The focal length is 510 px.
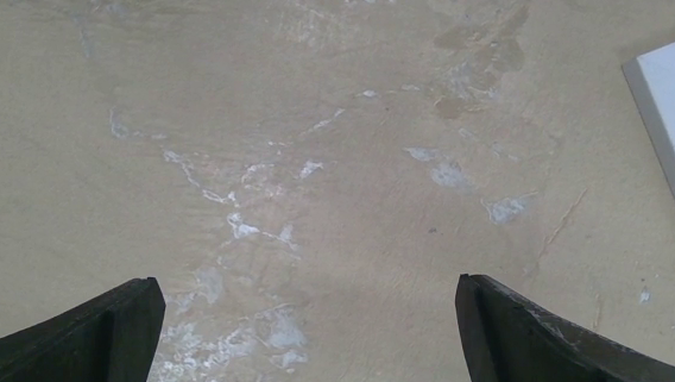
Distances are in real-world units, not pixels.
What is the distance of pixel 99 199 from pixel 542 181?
241 millimetres

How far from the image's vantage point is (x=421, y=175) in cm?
27.5

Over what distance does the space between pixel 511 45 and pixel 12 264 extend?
0.978ft

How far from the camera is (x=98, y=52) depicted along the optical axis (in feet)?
0.925

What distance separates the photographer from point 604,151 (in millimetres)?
273

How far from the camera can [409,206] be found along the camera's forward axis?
10.80 inches

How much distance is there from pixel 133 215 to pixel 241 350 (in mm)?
94

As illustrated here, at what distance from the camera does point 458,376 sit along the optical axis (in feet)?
0.885

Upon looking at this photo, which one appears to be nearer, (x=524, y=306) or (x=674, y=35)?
(x=524, y=306)

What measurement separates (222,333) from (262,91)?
0.133 metres

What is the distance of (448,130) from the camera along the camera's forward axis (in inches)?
10.85

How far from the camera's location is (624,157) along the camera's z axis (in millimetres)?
273

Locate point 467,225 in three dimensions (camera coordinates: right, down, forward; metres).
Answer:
(0.070, 0.018, 0.273)

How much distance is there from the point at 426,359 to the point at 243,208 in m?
0.127

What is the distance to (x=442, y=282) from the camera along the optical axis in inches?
10.71

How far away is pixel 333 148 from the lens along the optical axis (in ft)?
0.907

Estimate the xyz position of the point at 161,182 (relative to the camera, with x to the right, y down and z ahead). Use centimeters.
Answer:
(-9.6, -0.4, 27.8)

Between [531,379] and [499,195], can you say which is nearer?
[531,379]

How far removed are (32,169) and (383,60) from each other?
0.202 m

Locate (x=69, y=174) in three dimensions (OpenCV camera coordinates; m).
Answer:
(-0.147, -0.009, 0.279)

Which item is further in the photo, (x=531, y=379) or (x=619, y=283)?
(x=619, y=283)
